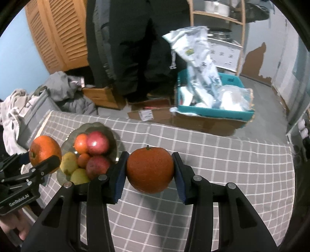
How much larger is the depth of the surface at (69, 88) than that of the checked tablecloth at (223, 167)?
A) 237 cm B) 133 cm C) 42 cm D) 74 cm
C)
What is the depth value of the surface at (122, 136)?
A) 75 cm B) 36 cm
B)
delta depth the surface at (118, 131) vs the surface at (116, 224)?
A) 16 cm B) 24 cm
A)
